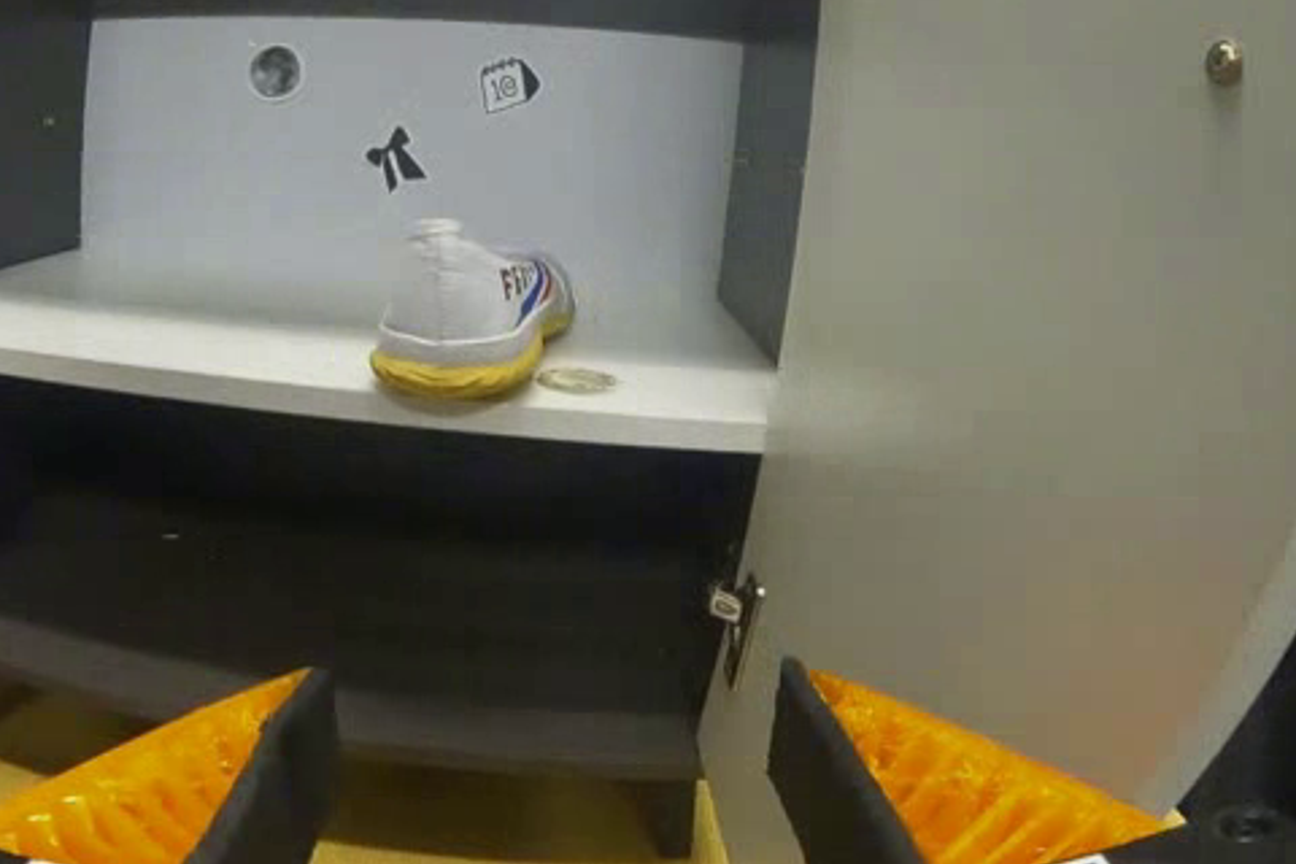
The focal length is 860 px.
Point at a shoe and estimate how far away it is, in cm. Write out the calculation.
Position in the image: (473, 306)
Edges: (389, 291), (541, 349)
Span in pixels = sqrt((541 - 389)**2 + (349 - 291)**2) = 163 px
Actual span ~ 6.5 cm
Depth = focal length * actual span / span in pixels = 860 * 6.5 / 163 = 34.3 cm
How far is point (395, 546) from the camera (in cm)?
54.7
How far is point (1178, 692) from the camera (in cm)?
9.3
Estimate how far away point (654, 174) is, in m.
0.585
